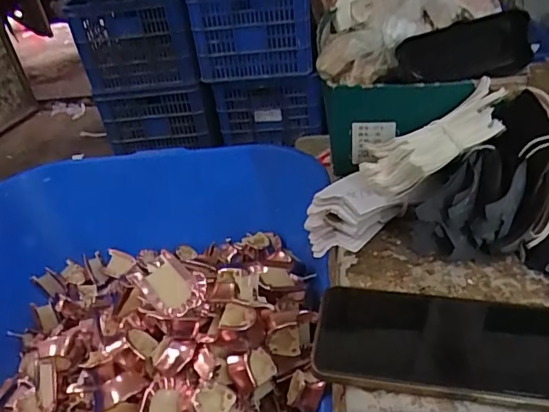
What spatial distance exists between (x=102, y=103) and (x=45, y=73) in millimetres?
1015

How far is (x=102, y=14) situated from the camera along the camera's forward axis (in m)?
1.653

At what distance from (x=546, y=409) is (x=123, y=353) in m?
0.315

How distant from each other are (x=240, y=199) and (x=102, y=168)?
226mm

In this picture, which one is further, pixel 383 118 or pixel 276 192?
pixel 276 192

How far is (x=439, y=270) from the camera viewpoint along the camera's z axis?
393 millimetres

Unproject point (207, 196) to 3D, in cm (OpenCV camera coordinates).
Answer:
(-11.2, -1.7, 84.1)

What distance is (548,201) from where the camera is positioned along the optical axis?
38.0 cm

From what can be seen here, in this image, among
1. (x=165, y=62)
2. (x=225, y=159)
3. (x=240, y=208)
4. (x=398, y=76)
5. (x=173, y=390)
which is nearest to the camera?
(x=173, y=390)

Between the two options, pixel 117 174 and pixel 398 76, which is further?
pixel 117 174

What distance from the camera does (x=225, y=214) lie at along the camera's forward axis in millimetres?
872

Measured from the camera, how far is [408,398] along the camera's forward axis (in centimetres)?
30.3

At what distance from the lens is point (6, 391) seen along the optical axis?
1.916 feet

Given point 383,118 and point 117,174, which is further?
point 117,174

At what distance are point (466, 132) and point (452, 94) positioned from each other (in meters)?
0.055

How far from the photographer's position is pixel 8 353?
0.696 m

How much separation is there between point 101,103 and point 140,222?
111.1cm

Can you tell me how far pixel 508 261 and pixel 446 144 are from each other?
0.345 ft

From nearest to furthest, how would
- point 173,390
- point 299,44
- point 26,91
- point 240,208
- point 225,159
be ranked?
point 173,390 < point 225,159 < point 240,208 < point 299,44 < point 26,91

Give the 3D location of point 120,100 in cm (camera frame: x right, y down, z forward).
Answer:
(-55.0, -37.9, 181.9)

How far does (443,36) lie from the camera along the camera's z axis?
0.464 meters

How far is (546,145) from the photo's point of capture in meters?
0.393

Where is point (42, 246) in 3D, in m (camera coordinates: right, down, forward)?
(-0.353, 0.062, 0.770)
